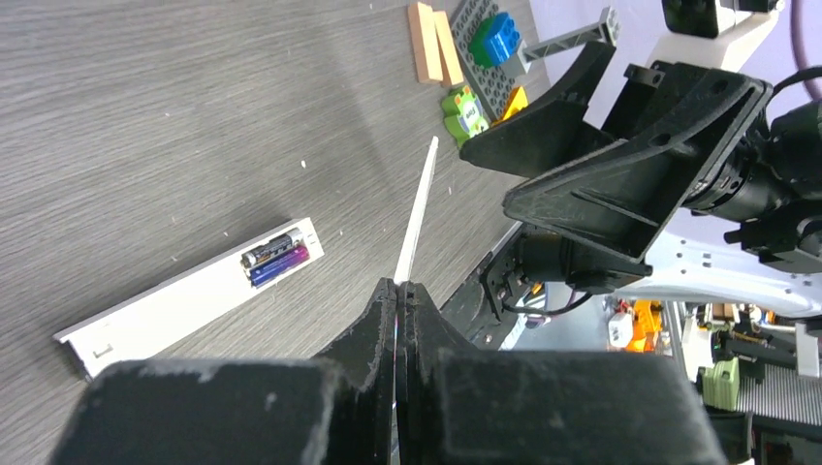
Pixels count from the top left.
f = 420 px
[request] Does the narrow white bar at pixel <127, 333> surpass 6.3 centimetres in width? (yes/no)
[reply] No
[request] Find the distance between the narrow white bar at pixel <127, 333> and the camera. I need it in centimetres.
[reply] 21 centimetres
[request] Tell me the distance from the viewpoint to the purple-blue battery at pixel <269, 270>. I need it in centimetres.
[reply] 27 centimetres
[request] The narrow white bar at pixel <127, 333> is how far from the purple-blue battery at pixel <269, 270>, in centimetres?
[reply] 8 centimetres
